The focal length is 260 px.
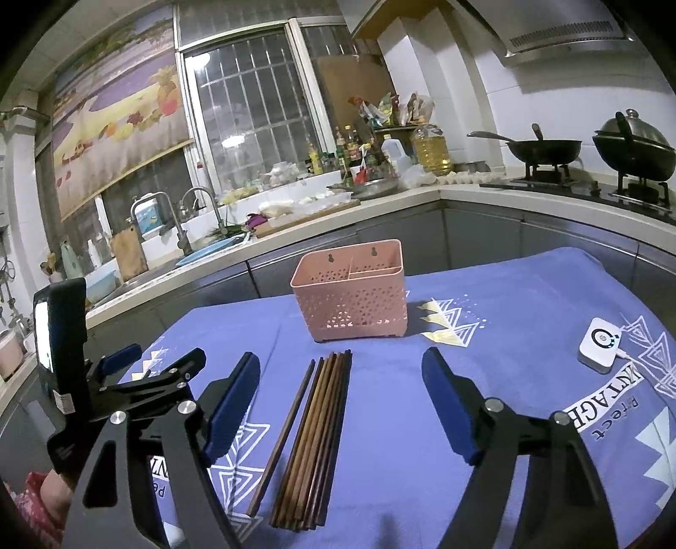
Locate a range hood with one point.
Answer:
(562, 34)

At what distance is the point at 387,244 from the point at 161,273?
997mm

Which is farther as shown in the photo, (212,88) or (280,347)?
(212,88)

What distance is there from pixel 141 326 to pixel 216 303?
330 millimetres

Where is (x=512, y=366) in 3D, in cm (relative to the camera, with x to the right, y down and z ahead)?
(21.3, 9.6, 26.0)

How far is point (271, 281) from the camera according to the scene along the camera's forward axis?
0.839m

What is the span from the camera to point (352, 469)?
0.214 meters

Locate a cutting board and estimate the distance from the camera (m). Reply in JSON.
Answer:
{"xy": [303, 215], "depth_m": 0.925}

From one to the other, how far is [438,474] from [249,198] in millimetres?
1317

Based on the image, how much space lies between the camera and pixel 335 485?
0.658 ft

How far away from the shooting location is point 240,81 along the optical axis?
1.137m

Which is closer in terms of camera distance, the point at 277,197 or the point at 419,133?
the point at 419,133

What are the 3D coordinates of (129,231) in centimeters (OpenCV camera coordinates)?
(-112.5, -30.8, 102.9)

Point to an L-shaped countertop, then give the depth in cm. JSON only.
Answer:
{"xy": [422, 198], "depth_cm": 89.9}

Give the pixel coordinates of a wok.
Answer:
(545, 147)

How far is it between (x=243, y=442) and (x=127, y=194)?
152.2 centimetres

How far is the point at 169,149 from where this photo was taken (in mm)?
1027

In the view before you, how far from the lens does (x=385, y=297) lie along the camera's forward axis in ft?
1.161

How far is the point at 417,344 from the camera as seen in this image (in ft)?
1.157

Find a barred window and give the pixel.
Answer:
[253, 110]

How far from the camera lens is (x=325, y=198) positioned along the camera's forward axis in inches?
36.60

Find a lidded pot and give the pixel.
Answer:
[633, 147]

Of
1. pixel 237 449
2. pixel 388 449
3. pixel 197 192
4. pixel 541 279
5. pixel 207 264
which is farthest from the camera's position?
pixel 197 192
